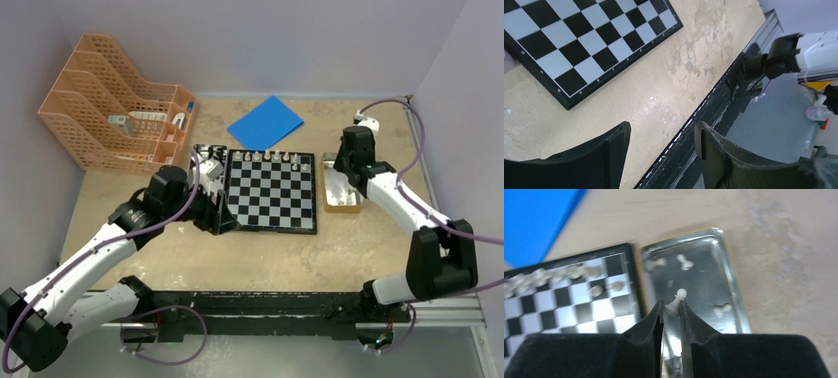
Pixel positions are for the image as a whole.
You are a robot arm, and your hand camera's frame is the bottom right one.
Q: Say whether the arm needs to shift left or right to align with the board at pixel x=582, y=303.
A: left
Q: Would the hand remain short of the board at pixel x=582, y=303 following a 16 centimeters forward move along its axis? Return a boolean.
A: false
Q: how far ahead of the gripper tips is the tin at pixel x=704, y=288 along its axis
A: 80 millimeters
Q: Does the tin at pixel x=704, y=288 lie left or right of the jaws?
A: right
